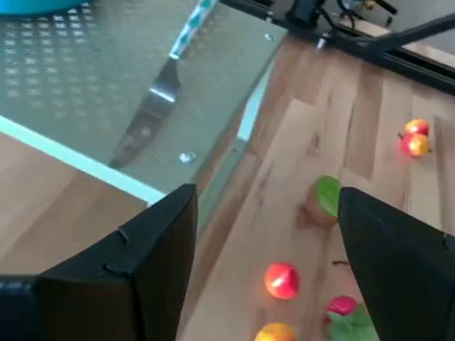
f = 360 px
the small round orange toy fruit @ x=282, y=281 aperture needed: 2.8 cm
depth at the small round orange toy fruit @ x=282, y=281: 30.5 cm
